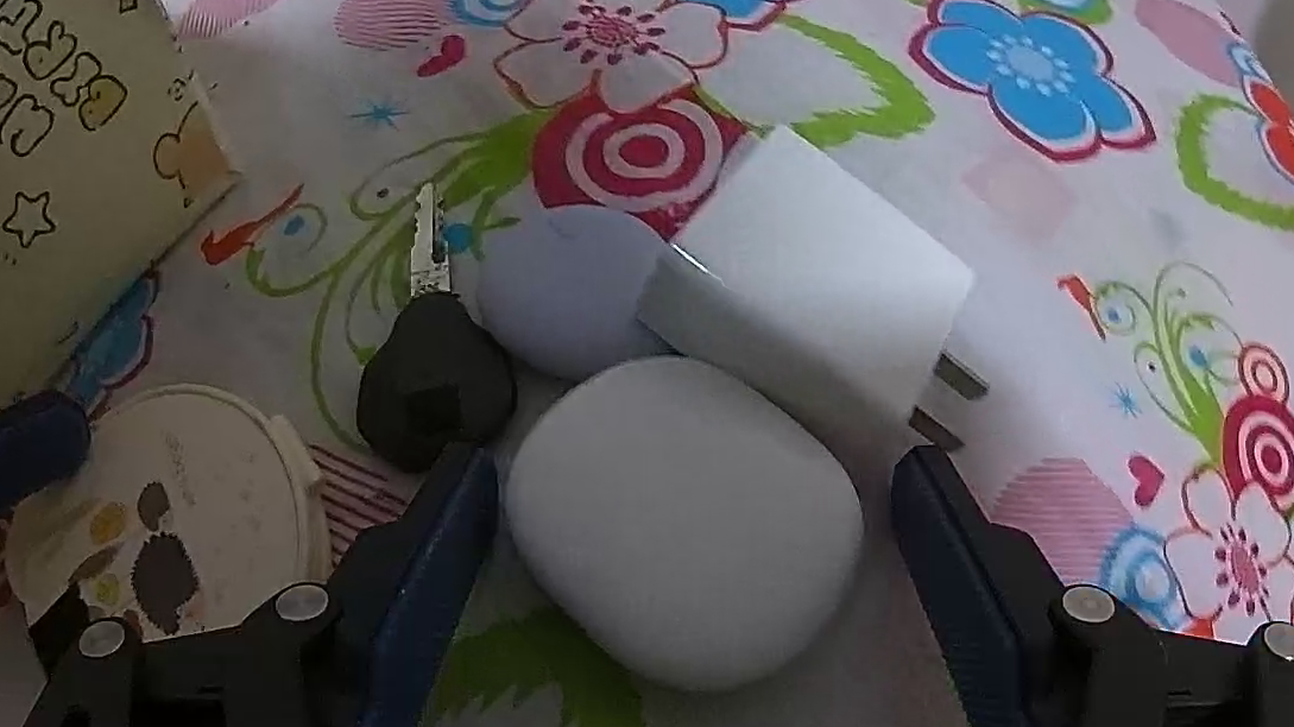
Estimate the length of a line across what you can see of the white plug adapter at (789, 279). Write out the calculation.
Actual size ≈ 4.5 cm
Edges: (697, 212), (929, 382)
Size in the image = √((929 - 697)² + (382 - 212)²) = 288 px
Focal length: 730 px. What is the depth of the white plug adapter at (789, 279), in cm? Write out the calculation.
Depth = focal length · actual size / size in the image = 730 · 4.5 / 288 = 11.4 cm
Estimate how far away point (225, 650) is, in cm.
6.5
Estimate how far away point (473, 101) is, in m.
0.187
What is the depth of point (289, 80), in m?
0.196
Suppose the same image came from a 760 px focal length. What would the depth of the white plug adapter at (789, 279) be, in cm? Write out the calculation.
Depth = focal length · actual size / size in the image = 760 · 4.5 / 288 = 11.9 cm
